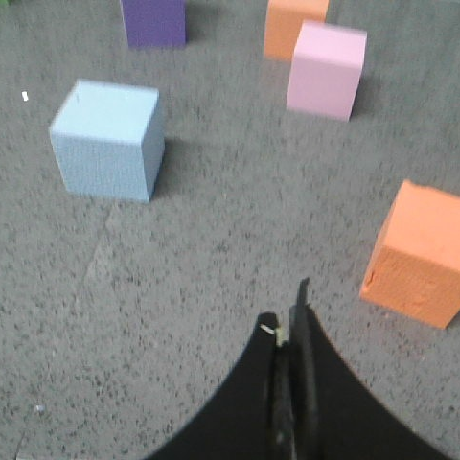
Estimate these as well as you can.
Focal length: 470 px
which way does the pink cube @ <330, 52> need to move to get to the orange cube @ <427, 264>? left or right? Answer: right
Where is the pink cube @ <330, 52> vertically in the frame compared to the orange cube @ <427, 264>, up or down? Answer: up
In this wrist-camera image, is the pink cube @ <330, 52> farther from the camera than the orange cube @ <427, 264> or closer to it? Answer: farther
